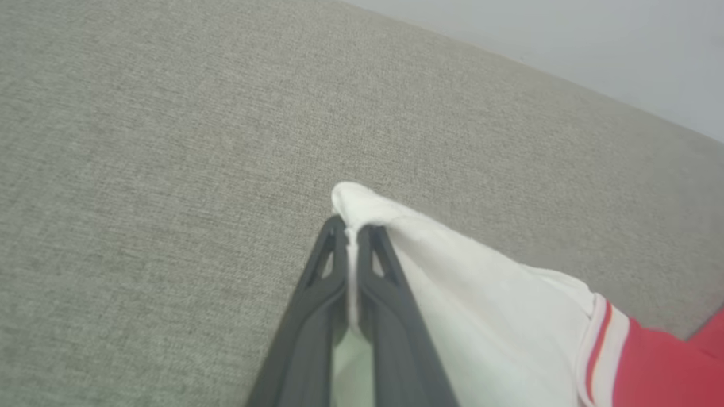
From this vantage point, how far off is the point at 679,266?
around 23.0 cm
Give me the depth of the point at 470,21.
around 55.0 cm
How far into the scene is the point at 571,215, counting from the camera?
around 23.0 cm
Let me check the distance from the point at 698,18 to the point at 323,115.
around 62.1 cm
Distance of the point at 179,243 from the lens?
around 15.2 cm
I'm wondering how far the point at 70,316 is from the point at 470,21.
around 57.8 cm
What depth does the camera see the point at 323,115 at?
around 22.4 cm
Identify the one closer to the camera: the point at 70,316 or the point at 698,18.
the point at 70,316
